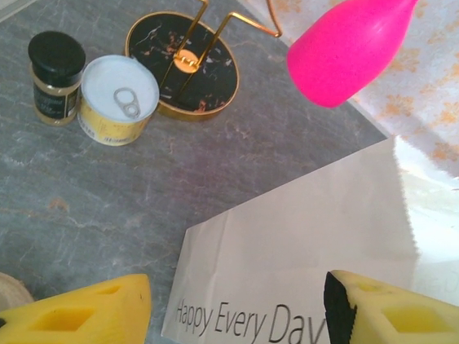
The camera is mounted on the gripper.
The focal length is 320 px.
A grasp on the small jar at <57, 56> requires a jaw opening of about 4.0 cm.
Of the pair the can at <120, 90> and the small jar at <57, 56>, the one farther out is the can.
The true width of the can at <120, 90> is 7.1 cm.
